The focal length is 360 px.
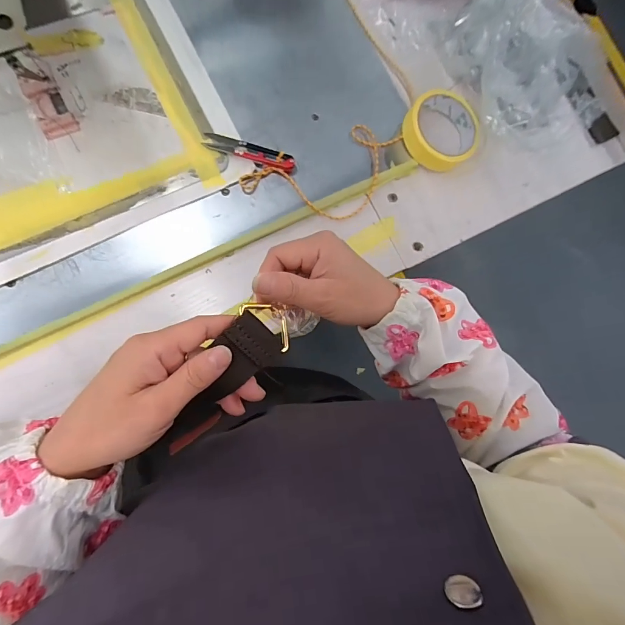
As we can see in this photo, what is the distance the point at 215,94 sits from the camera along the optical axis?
1.368 feet

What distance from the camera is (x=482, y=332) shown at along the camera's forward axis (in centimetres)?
27.6

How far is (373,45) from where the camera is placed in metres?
0.462

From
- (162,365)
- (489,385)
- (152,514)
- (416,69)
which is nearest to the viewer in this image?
(152,514)

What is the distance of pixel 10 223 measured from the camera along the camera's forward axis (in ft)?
1.217

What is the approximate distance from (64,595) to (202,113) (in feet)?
1.433

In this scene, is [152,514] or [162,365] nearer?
[152,514]

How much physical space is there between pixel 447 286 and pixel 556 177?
313mm

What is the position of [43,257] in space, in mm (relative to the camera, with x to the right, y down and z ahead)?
(-283, -58, 374)

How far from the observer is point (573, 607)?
128mm

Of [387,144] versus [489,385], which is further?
[387,144]

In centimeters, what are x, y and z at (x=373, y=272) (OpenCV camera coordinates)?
(4.5, -3.0, 26.2)

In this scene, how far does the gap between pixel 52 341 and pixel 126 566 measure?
289mm

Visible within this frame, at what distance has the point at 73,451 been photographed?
0.626ft

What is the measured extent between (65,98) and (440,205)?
1.489 ft

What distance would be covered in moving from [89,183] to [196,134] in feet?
0.421

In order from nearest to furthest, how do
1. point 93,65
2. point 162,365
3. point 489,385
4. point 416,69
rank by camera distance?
1. point 162,365
2. point 489,385
3. point 93,65
4. point 416,69

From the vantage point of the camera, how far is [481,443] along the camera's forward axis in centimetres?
27.7

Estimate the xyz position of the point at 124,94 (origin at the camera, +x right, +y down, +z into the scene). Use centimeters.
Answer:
(-21.4, -24.8, 40.5)

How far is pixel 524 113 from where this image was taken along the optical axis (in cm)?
43.8

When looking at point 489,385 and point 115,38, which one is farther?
point 115,38

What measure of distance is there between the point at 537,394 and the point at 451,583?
208 mm

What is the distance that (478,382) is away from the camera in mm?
263
